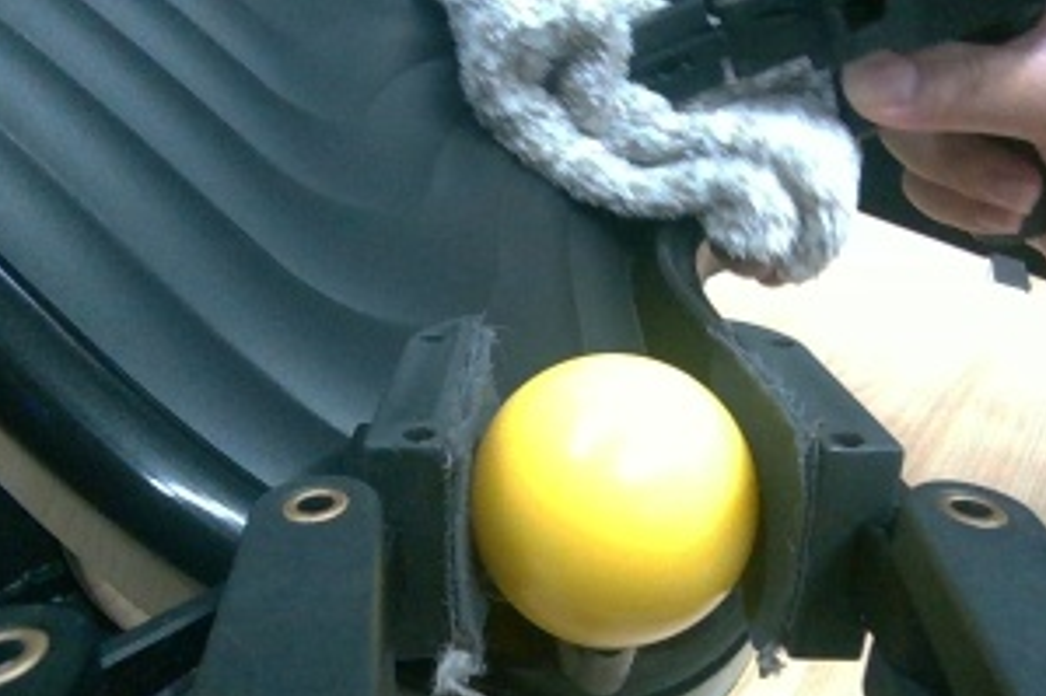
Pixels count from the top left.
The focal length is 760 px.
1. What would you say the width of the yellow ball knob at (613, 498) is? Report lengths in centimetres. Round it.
3
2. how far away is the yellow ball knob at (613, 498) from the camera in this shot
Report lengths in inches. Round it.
3
